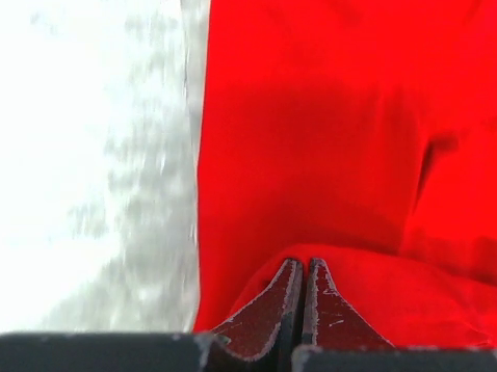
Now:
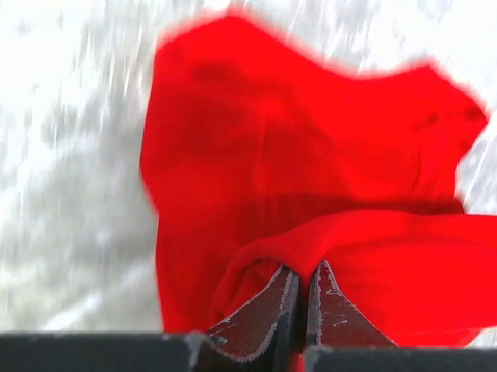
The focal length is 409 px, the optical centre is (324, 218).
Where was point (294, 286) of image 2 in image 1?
on the gripper
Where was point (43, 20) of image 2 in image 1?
out of view
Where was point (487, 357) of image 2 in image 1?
on the gripper
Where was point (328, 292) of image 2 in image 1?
on the gripper
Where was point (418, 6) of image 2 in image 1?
out of view
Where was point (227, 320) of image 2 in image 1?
on the gripper
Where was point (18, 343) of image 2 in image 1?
on the gripper
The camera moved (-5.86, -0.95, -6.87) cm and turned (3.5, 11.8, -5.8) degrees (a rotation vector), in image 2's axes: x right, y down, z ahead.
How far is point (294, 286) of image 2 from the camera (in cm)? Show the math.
Same point in image 1: it moves with the camera, so can't triangulate
Estimated depth ≈ 11.3 cm
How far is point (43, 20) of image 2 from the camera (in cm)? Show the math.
Same point in image 1: out of view, so can't triangulate
Estimated depth ≈ 16.7 cm
